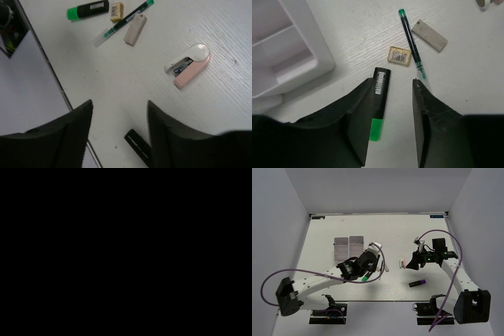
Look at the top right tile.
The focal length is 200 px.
- Could you tell me whether the small beige eraser at (399,56) would fit into a gap 44 millimetres wide?
- Yes
- What size is the small beige eraser at (399,56) along its longest edge? A rough figure will do. Spell it out.
- Thirty-three millimetres
- What's the z-distance of the flat grey eraser at (429,35) from the camera? A rough figure will do. Spell it out.
- Three hundred three millimetres
